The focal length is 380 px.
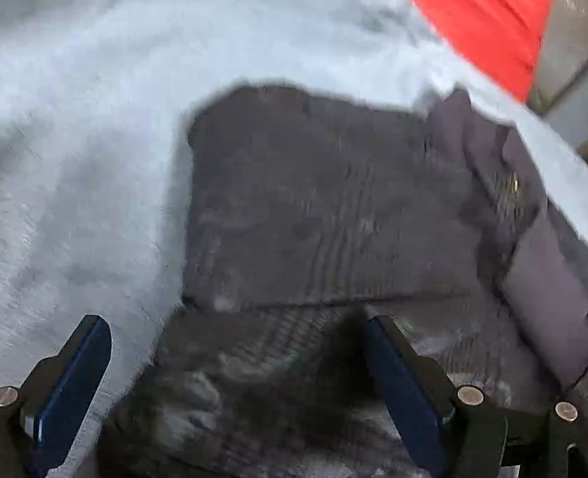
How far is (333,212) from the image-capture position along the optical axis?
16.0 centimetres

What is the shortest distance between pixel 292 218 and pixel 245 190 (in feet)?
0.075

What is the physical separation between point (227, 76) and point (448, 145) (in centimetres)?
18.3

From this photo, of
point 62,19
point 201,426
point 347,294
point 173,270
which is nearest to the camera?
point 201,426

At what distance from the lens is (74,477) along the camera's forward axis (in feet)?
0.322

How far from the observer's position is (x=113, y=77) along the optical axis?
0.204 metres

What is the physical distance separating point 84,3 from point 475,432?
0.368 metres

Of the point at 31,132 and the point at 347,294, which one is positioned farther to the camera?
the point at 31,132

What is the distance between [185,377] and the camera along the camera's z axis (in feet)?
0.361

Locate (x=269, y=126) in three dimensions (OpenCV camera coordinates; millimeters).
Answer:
(-11, -55, 178)

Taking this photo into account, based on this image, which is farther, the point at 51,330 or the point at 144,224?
the point at 144,224

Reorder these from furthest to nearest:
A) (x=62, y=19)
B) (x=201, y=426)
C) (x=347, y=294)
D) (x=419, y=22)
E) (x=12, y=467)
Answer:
(x=419, y=22) → (x=62, y=19) → (x=347, y=294) → (x=201, y=426) → (x=12, y=467)

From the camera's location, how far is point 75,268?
0.456 feet

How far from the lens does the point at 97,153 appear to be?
0.171 m

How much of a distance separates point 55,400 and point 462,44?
2.386 ft

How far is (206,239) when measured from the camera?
0.139 meters

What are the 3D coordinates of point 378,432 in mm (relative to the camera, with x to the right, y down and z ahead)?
(30, 64, 110)

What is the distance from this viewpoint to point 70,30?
0.214 m

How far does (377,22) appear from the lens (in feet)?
1.293

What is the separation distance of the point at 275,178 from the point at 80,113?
0.401ft

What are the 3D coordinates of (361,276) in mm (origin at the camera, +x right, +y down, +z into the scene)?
(27, 15, 145)

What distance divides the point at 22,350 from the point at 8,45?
226 millimetres

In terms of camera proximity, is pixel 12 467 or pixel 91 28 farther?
pixel 91 28
